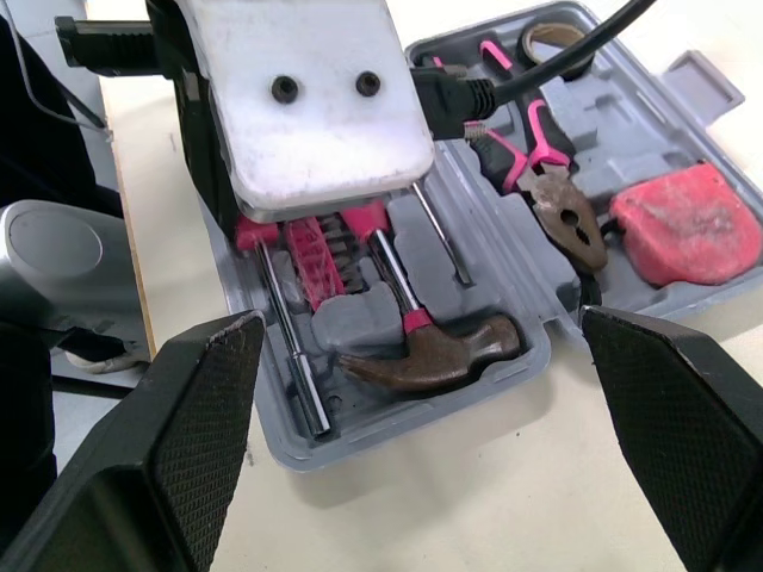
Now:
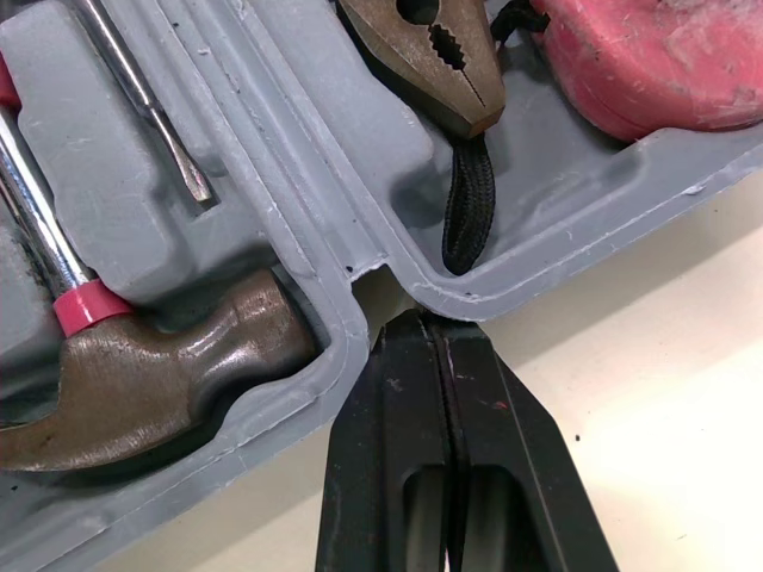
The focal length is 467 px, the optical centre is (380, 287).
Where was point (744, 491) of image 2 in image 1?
[617, 461]
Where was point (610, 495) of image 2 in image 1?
[547, 455]
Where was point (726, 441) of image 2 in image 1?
[609, 434]
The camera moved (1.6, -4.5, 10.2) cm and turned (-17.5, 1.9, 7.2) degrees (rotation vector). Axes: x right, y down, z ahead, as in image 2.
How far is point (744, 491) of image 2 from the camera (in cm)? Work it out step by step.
Match in image 1: (617, 461)
Lens distortion: too large to triangulate
Depth ~ 9.7 cm
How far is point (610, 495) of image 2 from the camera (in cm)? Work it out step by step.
Match in image 1: (547, 455)
Lens distortion: small
Corrected for the turn = (547, 455) rotated by (17.5, -1.9, -7.2) degrees = (531, 286)
Disparity in y = 286 - 495 = -209 px
Pixels from centre = 286 - 287 = -1 px
Depth = (focal length * move down - pixels from centre * move ahead) / disparity = (467 * (-4.5) - (-1) * 10.2) / (-209) = (-2101.5 - (-10.2)) / (-209) = -2091.3 / (-209) = 10.0 cm
